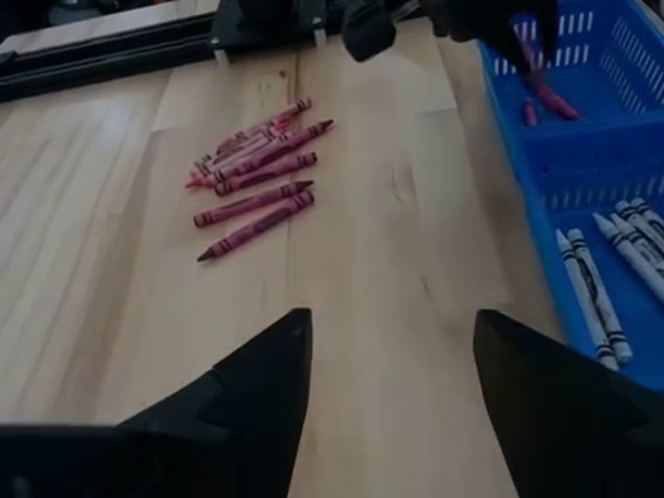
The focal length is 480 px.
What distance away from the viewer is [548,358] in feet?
0.256

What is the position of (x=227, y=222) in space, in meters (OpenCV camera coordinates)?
(-0.076, -0.019, 0.357)

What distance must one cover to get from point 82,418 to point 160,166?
219 mm

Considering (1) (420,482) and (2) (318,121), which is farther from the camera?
(2) (318,121)

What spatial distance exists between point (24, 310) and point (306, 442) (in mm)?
230

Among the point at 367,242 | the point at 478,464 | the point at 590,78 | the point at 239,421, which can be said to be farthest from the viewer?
the point at 590,78

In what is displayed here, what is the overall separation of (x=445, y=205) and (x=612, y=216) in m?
0.101

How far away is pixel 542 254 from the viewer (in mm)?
259

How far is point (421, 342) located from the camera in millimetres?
262

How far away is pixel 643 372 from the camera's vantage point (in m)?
0.224

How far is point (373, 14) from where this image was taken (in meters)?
0.281

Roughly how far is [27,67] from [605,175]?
62.6 cm

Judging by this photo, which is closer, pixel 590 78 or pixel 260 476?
pixel 260 476

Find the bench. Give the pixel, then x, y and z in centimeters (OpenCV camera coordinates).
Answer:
(51, 276), at (-20.4, 2.0, 35.8)

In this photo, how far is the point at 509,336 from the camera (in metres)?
0.089

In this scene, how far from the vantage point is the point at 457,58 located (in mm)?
433

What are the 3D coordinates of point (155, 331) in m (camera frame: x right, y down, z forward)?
(-0.109, 0.052, 0.305)

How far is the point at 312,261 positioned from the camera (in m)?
0.316
